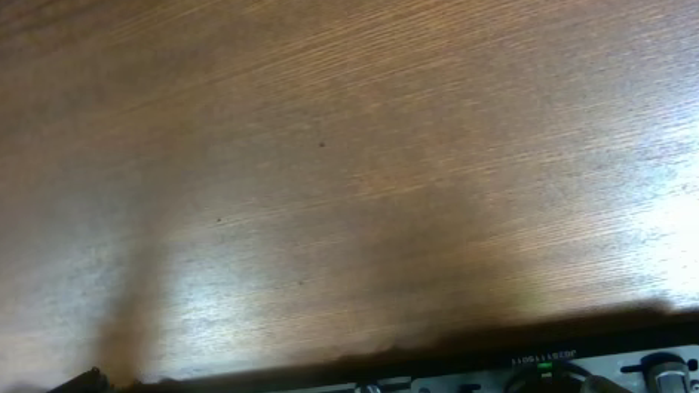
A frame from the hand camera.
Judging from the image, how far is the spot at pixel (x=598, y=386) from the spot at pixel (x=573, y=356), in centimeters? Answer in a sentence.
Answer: The estimated distance from the spot at pixel (x=573, y=356) to the spot at pixel (x=598, y=386) is 28.3 cm.
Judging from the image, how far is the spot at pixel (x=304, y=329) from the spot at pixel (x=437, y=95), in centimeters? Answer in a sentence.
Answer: The estimated distance from the spot at pixel (x=437, y=95) to the spot at pixel (x=304, y=329) is 21.9 cm.
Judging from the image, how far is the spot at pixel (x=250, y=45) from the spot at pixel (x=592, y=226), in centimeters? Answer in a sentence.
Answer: The estimated distance from the spot at pixel (x=592, y=226) to the spot at pixel (x=250, y=45) is 25.3 cm.
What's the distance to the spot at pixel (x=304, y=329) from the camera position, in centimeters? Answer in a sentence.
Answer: The spot at pixel (x=304, y=329) is at a depth of 39.9 cm.
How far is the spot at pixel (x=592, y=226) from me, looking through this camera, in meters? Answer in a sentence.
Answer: Along the camera's viewing axis, the spot at pixel (x=592, y=226) is 0.318 m out.
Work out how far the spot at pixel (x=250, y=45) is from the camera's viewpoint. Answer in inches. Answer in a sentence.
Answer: The estimated depth of the spot at pixel (x=250, y=45) from the camera is 12.4 in.
